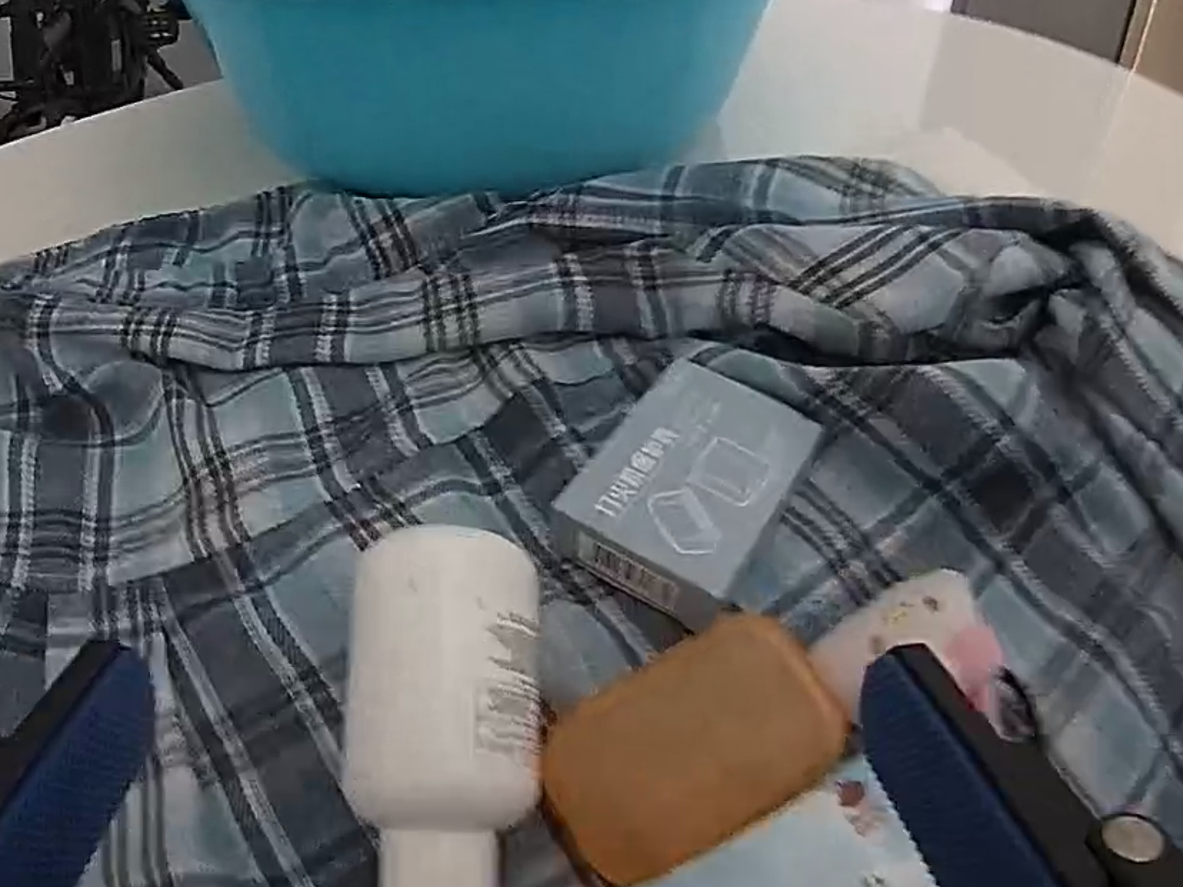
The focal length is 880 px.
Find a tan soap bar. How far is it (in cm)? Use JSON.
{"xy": [689, 754], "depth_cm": 16.1}
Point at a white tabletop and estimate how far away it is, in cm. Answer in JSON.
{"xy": [1010, 76], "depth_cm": 41.8}
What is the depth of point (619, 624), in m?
0.21
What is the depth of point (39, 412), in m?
0.25
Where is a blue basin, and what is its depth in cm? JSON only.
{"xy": [482, 76], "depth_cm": 25.8}
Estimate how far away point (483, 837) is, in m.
0.15
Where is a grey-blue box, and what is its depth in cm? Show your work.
Pixel: (689, 490)
Opposite edges: (605, 443), (765, 532)
Apparent size = √((765 - 605)² + (532 - 443)²) = 183 px
True size ≈ 4.6 cm
Distance = focal length · true size / apparent size = 880 · 4.6 / 183 = 22.1 cm
